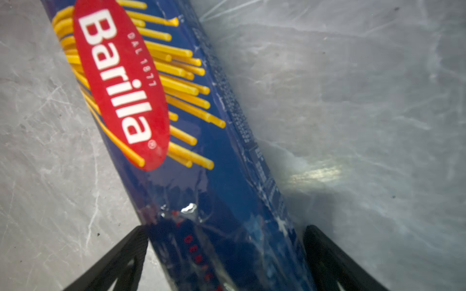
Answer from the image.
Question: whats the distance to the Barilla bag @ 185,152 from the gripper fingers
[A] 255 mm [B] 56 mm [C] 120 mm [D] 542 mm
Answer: [B]

